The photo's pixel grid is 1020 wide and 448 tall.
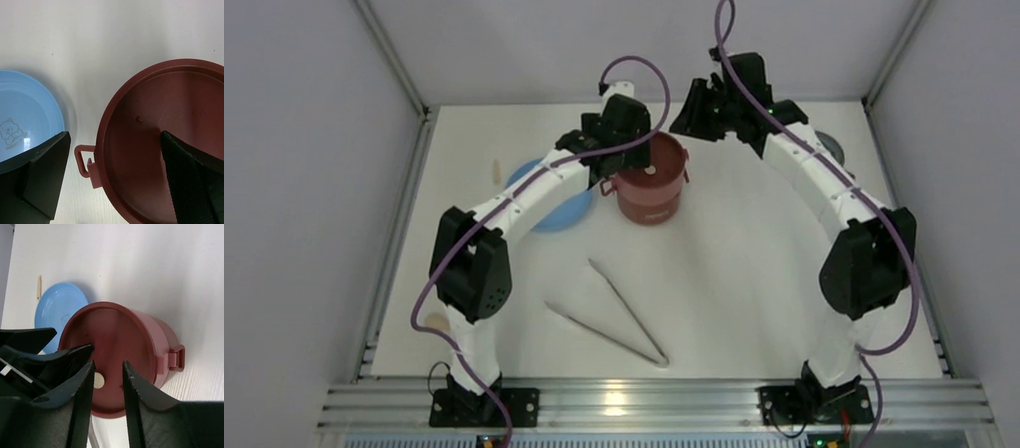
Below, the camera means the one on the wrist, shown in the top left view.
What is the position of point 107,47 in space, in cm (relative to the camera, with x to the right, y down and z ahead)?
(-0.8, -10.9, 30.7)

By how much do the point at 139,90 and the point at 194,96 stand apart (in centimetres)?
4.5

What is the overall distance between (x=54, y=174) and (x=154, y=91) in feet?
0.314

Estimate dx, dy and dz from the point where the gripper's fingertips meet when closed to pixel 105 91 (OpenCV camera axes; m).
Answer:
(-0.012, -0.054, 0.156)

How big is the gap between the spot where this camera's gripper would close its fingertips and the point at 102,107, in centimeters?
15.9

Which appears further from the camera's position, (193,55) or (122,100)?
(193,55)

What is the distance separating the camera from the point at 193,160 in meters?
0.086

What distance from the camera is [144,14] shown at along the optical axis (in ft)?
1.012

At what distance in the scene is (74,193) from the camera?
0.302 m

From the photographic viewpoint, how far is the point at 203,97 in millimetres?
148

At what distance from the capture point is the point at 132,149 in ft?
0.481

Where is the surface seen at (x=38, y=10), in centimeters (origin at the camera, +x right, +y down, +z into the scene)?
(-12.4, -17.2, 30.8)

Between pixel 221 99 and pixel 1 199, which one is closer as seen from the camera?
pixel 1 199

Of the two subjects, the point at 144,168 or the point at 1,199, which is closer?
the point at 1,199

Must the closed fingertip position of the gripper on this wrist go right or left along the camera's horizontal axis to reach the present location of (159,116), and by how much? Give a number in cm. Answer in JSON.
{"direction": "right", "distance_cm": 3.7}

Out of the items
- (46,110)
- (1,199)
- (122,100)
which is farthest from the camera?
(46,110)

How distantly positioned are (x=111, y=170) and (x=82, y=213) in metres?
0.204

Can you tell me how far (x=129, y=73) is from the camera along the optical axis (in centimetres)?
30.6

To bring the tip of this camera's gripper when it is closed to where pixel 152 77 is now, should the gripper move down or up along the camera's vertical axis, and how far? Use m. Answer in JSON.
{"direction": "up", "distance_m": 0.047}

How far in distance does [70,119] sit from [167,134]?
0.203m

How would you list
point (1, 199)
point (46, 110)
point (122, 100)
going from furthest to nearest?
point (46, 110), point (122, 100), point (1, 199)

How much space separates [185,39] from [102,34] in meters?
0.141

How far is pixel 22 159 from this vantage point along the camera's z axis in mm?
89

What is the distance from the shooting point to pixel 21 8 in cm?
30.8

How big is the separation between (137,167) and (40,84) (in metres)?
0.205

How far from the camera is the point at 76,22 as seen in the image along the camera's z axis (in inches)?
12.11

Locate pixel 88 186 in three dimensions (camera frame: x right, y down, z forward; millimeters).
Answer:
(-39, 125, 303)
